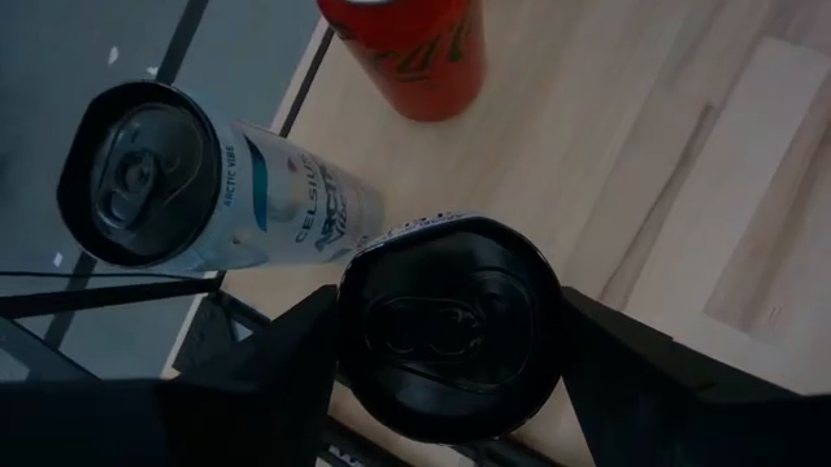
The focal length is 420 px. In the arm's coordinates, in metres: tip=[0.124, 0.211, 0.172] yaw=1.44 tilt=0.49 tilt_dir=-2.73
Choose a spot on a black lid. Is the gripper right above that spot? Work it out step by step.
Black lid: at (447, 323)
Spot straight below the gripper: (457, 310)
Error right in the image ≈ -0.001 m
Error up in the image ≈ -0.002 m
Image right, in the arm's axes = (cos(yaw), sin(yaw)) = (cos(1.44), sin(1.44)) = (0.130, 0.991)
Image up, in the arm's axes = (-sin(yaw), cos(yaw)) = (-0.991, 0.130)
Move = error right * image right + error up * image up = -0.001 * (0.130, 0.991) + (-0.002) * (-0.991, 0.130) = (0.002, -0.001) m
Goal = tip + move = (0.124, 0.211) + (0.002, -0.001) = (0.126, 0.210) m
Distance to move = sqrt(0.002^2 + (-0.001)^2) = 0.002 m
Lined up (within 0.02 m)? 0.002 < 0.02, so yes
